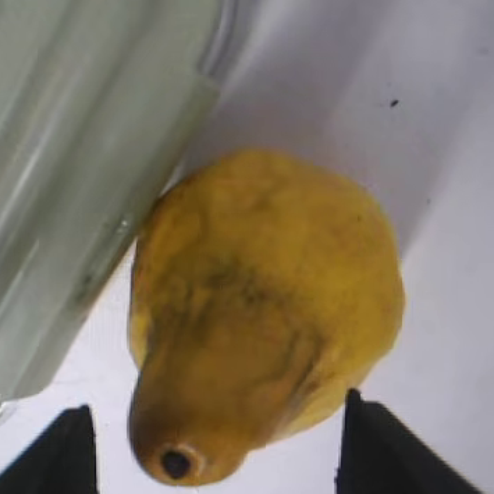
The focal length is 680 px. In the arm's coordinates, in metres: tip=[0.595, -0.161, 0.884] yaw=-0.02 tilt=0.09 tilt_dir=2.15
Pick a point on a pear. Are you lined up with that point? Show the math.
Pear: pixel (263, 320)
Spot straight below the gripper: (218, 438)
Offset right in the image ≈ 0.009 m
Offset up in the image ≈ 0.014 m
Image right, in the arm's axes = (cos(yaw), sin(yaw)) = (cos(-0.02), sin(-0.02)) = (1.000, -0.020)
Image up, in the arm's axes = (-sin(yaw), cos(yaw)) = (0.020, 1.000)
Move = offset right · image right + offset up · image up = 0.009 · (1.000, -0.020) + 0.014 · (0.020, 1.000) = (0.009, 0.014) m
New position = tip + move = (0.595, -0.161) + (0.009, 0.014) = (0.604, -0.147) m
Distance to move = √(0.009² + 0.014²) = 0.017 m
Lined up (within 0.02 m)? 0.017 < 0.02, so yes
